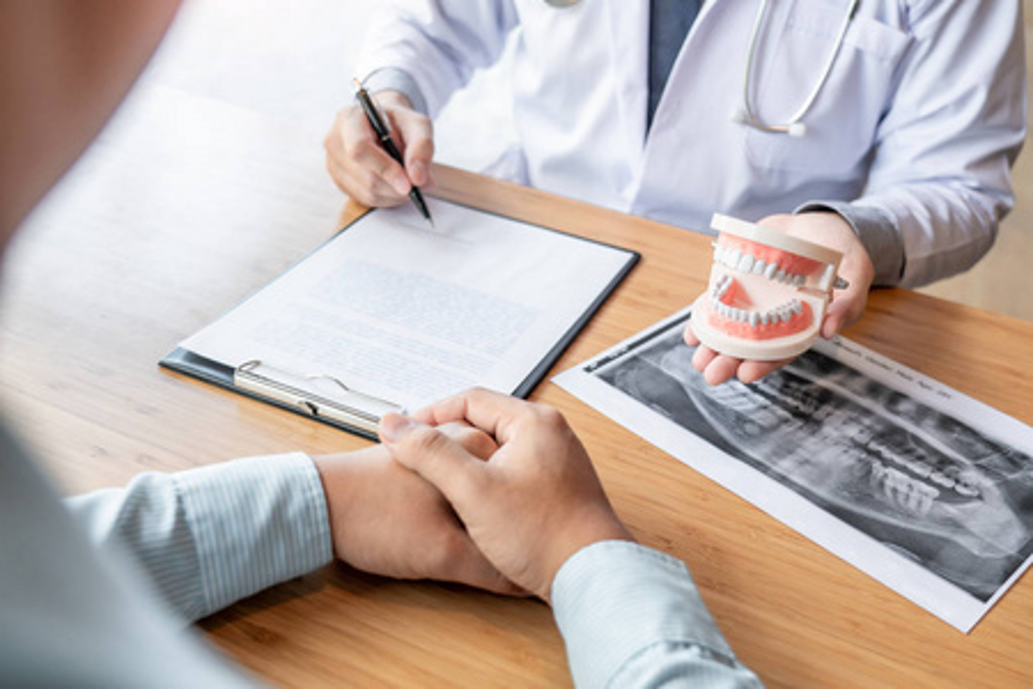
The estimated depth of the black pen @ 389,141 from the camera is 114cm.
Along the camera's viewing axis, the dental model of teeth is 95cm out.
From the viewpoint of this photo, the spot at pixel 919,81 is 118cm away.
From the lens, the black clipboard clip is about 91cm away.
